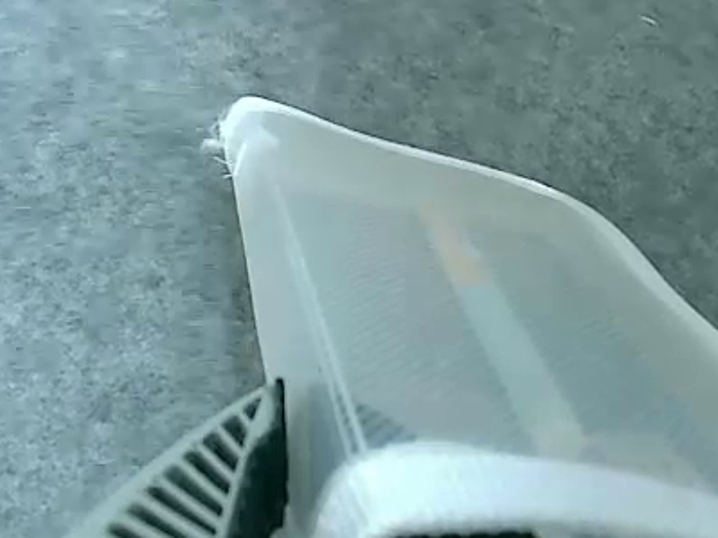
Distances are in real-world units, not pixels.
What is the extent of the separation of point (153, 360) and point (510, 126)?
148 mm

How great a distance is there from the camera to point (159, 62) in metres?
0.284

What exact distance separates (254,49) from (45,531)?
174 mm

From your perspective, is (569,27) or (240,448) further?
(569,27)

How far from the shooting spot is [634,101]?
30.0 cm

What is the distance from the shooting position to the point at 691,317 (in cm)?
28.0

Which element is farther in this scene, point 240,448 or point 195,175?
point 195,175

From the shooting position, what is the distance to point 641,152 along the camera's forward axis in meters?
0.296

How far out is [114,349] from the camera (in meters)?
0.264

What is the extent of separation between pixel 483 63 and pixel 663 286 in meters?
0.102

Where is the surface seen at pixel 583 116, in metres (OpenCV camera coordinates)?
(0.081, -0.055, 0.297)

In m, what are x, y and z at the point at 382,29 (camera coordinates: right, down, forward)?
(0.008, -0.085, 0.295)

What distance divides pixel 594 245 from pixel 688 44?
9.1cm

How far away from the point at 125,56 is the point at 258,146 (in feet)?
0.207

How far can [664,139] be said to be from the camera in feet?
0.978

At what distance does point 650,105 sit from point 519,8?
6.0 cm

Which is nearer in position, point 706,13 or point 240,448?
point 240,448

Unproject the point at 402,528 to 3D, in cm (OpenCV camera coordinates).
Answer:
(0.5, 3.1, 9.6)

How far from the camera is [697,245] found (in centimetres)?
29.1

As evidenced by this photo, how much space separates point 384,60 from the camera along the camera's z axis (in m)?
0.292

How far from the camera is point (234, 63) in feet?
0.940
